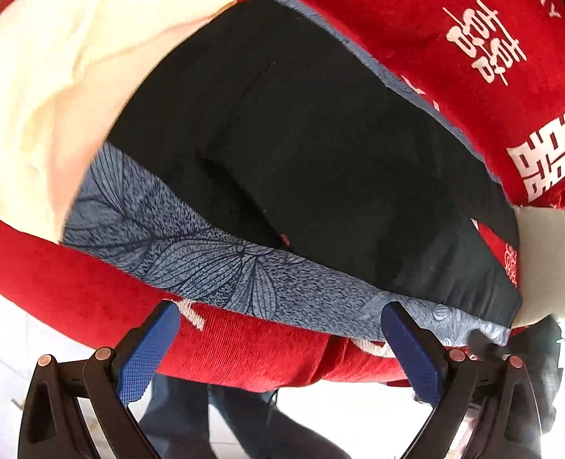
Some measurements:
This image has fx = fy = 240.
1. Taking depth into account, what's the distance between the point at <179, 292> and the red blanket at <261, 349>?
Around 0.094 m
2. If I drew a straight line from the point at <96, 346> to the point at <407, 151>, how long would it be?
Around 0.370 m
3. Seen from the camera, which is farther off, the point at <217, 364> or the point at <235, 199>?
The point at <217, 364>
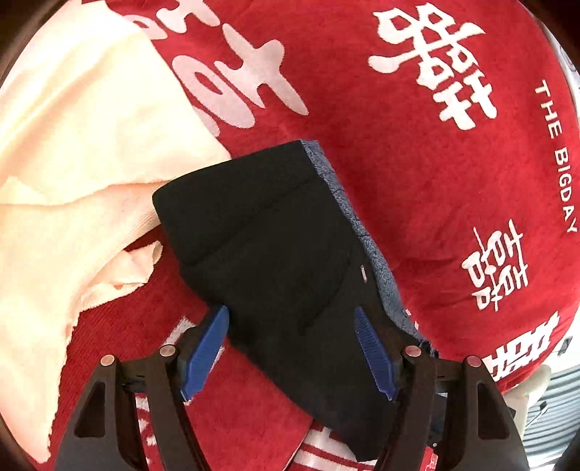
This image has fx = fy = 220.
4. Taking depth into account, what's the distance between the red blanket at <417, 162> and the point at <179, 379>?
Around 0.286 m
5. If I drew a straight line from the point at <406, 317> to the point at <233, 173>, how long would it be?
Around 0.295 m
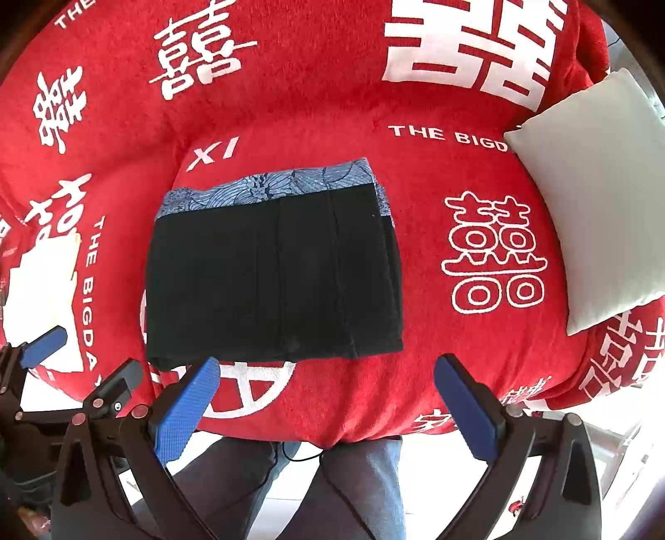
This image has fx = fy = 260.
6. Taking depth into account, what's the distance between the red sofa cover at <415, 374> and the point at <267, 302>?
Around 0.184 m
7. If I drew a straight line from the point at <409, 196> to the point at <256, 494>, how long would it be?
Around 0.471 m
